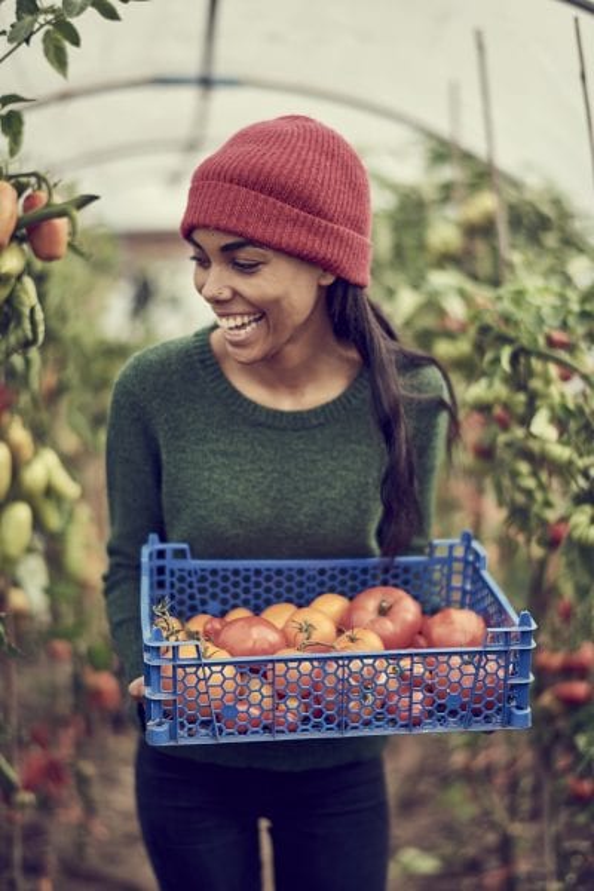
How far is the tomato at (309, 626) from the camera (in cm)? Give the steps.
Opposite edges: (282, 630), (336, 630)
True size ≈ 7.8 cm
Apparent size = 336 − 282 = 54 px
Focal length ≈ 1230 px
Distance from the camera = focal length × true size ÷ apparent size = 1230 × 7.8 ÷ 54 = 177.7 cm
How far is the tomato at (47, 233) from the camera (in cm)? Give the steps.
Opposite edges: (39, 189), (53, 261)
True size ≈ 11.7 cm
Apparent size = √((53 − 39)² + (261 − 189)²) = 73 px
Distance from the camera = focal length × true size ÷ apparent size = 1230 × 11.7 ÷ 73 = 197.1 cm
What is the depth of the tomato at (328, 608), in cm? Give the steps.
Opposite edges: (310, 603), (342, 626)
True size ≈ 6.0 cm
Apparent size = √((342 − 310)² + (626 − 603)²) = 39 px
Distance from the camera = focal length × true size ÷ apparent size = 1230 × 6.0 ÷ 39 = 189.2 cm
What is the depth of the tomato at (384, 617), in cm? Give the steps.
Opposite edges: (345, 619), (423, 618)
True size ≈ 11.3 cm
Apparent size = √((423 − 345)² + (619 − 618)²) = 78 px
Distance from the camera = focal length × true size ÷ apparent size = 1230 × 11.3 ÷ 78 = 178.2 cm
